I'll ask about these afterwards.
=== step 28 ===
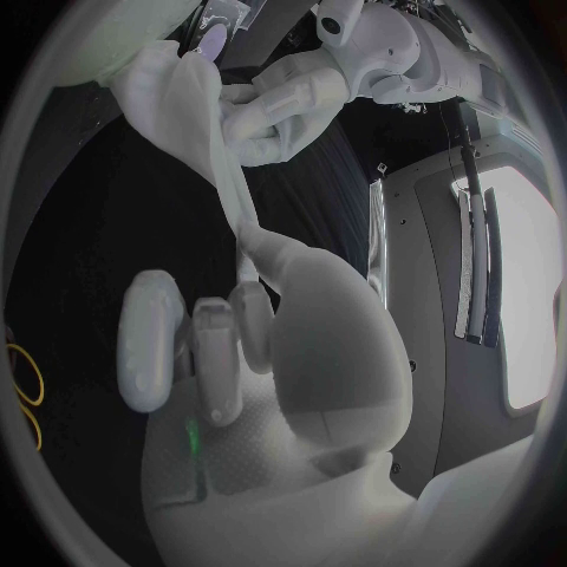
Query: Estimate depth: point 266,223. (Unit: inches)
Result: Maybe 28.3 in.
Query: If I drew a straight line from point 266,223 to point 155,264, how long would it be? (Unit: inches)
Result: Around 19.2 in, point to point.
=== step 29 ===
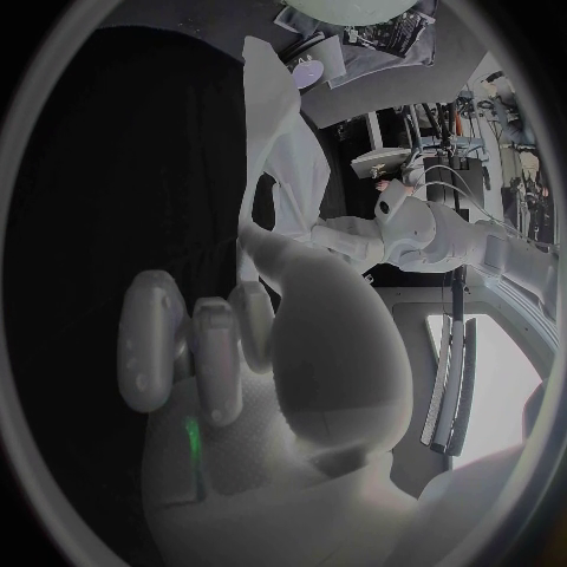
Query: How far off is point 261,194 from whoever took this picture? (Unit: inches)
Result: Looks like 28.4 in.
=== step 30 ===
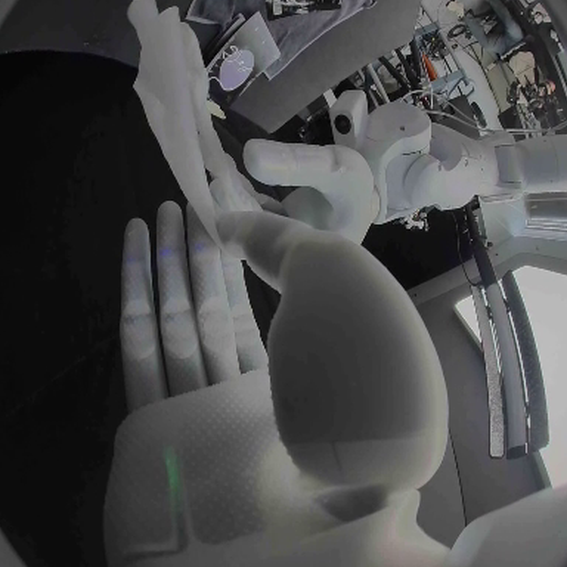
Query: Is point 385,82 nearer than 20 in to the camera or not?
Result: No
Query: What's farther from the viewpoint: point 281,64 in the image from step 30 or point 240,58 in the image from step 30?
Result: Point 281,64 in the image from step 30 is farther.
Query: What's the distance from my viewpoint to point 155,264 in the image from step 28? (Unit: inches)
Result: The camera is 15.3 in from point 155,264 in the image from step 28.
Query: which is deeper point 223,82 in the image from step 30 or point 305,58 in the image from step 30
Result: Point 305,58 in the image from step 30 is further.
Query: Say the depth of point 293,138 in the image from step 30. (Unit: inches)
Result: Roughly 88.2 in.
